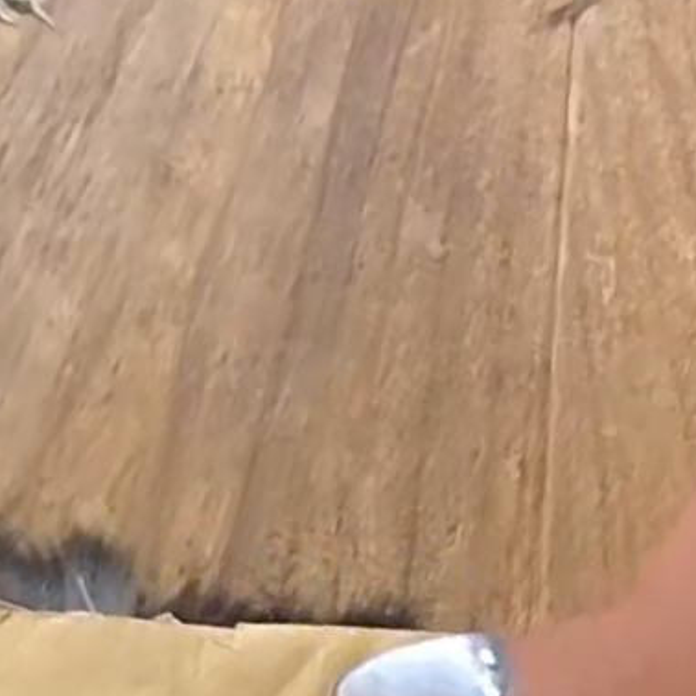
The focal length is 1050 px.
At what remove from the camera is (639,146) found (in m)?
0.39

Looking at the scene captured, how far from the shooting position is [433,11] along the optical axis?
446 mm

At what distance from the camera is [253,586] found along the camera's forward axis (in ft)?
0.99

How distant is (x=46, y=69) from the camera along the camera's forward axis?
442mm

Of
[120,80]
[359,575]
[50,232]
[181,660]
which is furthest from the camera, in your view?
[120,80]

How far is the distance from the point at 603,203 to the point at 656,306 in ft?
0.17

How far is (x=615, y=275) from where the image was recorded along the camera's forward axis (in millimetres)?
356

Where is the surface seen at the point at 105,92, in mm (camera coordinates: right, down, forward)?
(-97, -103, 428)

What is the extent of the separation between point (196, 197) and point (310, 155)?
1.78 inches

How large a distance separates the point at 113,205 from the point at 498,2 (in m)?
0.19

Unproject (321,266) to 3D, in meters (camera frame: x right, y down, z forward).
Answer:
(-0.009, -0.029, 0.368)

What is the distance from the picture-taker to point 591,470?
1.035ft

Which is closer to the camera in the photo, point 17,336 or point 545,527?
point 545,527

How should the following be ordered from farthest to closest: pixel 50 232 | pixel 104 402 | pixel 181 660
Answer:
pixel 50 232 > pixel 104 402 > pixel 181 660

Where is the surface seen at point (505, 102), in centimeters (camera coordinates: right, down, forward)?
(6.3, -9.8, 41.3)

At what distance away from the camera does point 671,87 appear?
0.41 metres

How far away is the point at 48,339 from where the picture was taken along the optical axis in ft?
1.18

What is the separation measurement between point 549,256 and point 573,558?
0.11 metres

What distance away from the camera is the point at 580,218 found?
0.38 metres

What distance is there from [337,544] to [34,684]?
8.6 centimetres

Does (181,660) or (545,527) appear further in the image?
(545,527)

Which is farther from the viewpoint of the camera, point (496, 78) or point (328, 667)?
point (496, 78)

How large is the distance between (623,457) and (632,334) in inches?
1.82
